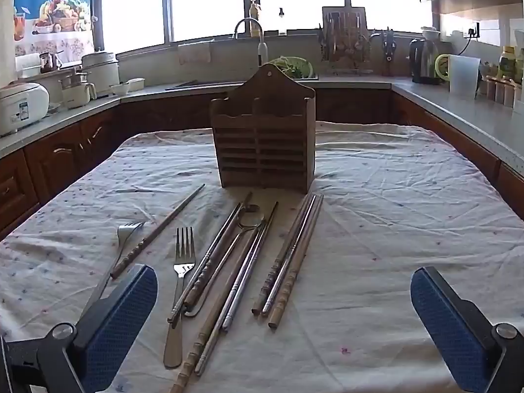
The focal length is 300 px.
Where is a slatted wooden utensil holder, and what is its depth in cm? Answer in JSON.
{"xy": [264, 122], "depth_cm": 41.6}
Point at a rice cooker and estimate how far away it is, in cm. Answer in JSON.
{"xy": [32, 98], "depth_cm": 100.8}
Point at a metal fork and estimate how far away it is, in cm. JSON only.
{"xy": [185, 239], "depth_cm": 34.2}
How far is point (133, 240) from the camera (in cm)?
34.1
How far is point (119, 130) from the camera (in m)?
1.466
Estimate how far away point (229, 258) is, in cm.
31.2
